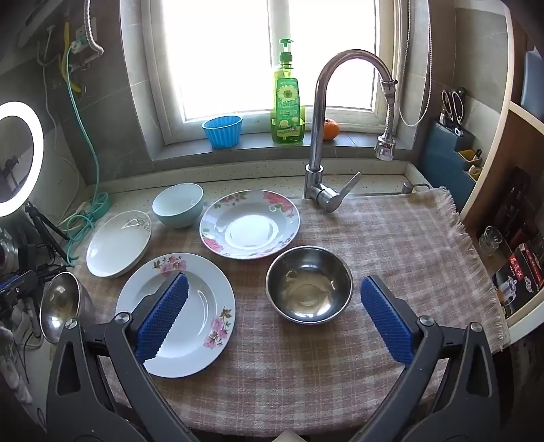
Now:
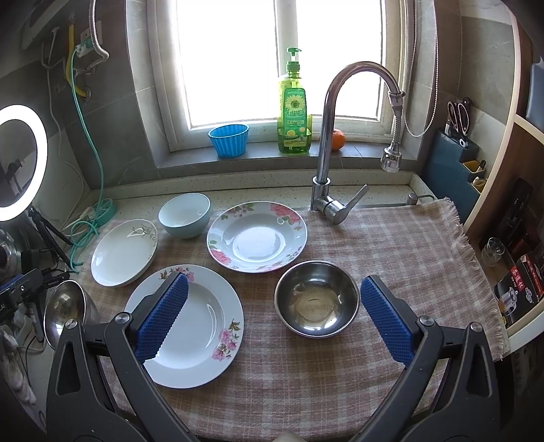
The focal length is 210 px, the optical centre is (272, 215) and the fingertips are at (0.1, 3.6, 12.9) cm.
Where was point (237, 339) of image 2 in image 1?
[229, 326]
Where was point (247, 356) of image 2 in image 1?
[239, 345]
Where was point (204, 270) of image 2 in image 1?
[196, 258]
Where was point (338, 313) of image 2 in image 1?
[331, 300]
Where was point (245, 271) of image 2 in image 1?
[237, 258]
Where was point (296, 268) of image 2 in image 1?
[288, 253]
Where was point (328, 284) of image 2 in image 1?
[320, 270]
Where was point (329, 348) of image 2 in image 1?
[322, 336]
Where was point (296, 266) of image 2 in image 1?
[288, 252]
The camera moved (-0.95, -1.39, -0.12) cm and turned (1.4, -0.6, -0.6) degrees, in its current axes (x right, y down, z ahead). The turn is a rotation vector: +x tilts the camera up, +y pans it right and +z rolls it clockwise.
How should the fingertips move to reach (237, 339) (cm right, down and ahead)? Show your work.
In image 1: (229, 326)
Lens distortion: too large to triangulate
Depth ≈ 23.6 cm
Right of the camera ≈ -4.6 cm
Down from the camera ≈ 16.2 cm
Offset = (right, down, depth) − fingertips = (-4.6, 16.2, 23.6) − (0.1, 3.6, 12.9) = (-4.7, 12.6, 10.7) cm
Between the fingers? no
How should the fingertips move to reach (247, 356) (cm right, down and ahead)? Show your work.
In image 1: (239, 345)
Lens distortion: too large to triangulate
Depth ≈ 23.8 cm
Right of the camera ≈ -3.4 cm
Down from the camera ≈ 19.4 cm
Offset = (right, down, depth) − fingertips = (-3.4, 19.4, 23.8) − (0.1, 3.6, 12.9) = (-3.5, 15.8, 10.9) cm
Between the fingers? no
